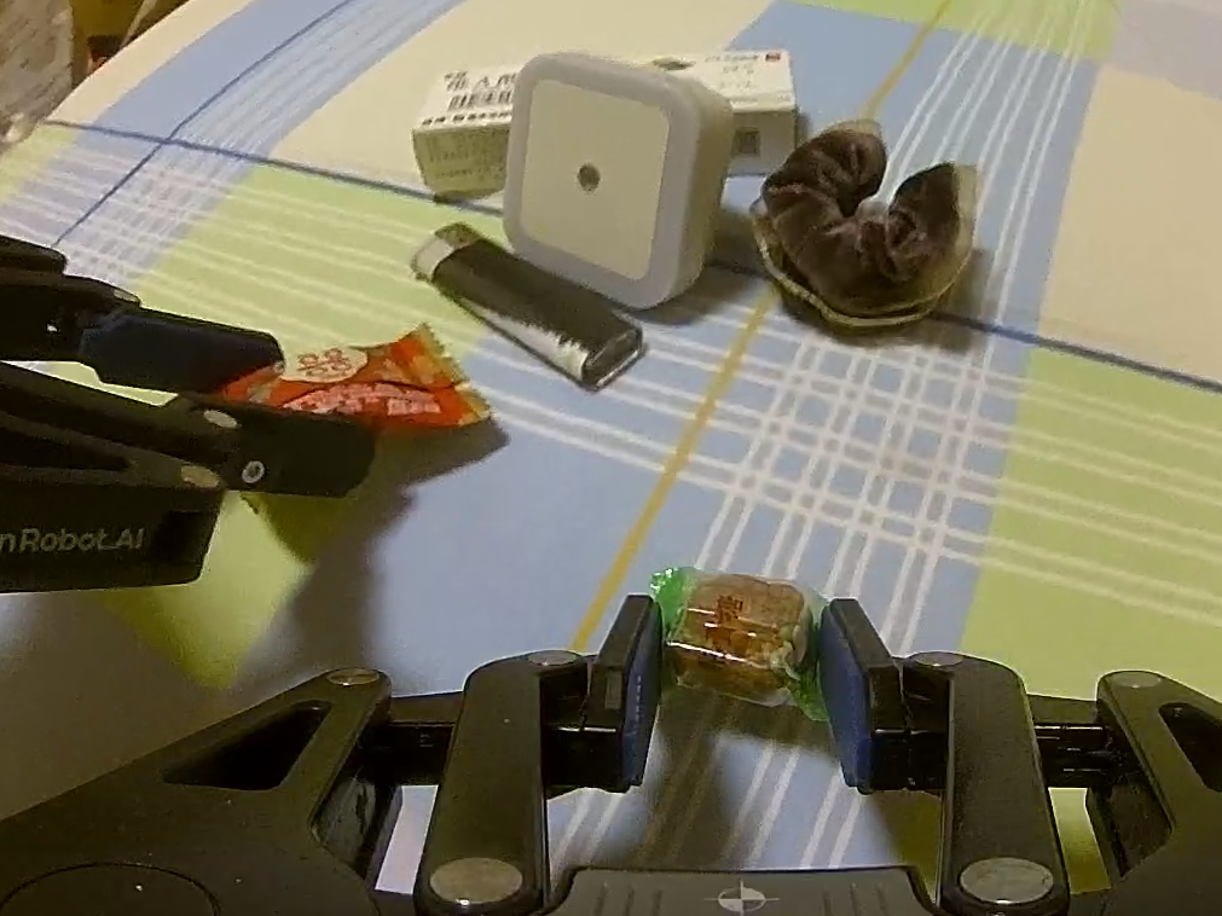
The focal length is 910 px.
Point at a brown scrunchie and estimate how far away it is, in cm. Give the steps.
Pixel: (859, 262)
Endpoints: (764, 183), (960, 273)
Apparent size = sqrt((960 - 764)^2 + (273 - 183)^2) = 216 px
Real size ≈ 5.8 cm
Distance from the camera = focal length * real size / apparent size = 910 * 5.8 / 216 = 24.4 cm
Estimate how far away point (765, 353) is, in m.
0.241
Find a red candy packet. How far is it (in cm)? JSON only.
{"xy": [395, 388], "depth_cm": 20.7}
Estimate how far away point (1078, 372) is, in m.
0.234
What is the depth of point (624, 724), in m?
0.097
